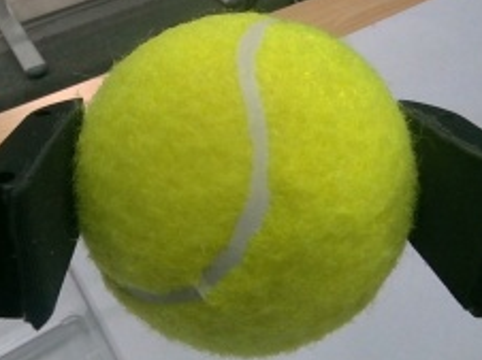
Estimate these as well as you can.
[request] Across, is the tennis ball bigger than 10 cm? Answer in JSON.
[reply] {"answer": false}
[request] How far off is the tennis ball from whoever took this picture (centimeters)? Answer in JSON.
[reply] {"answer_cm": 7.8}
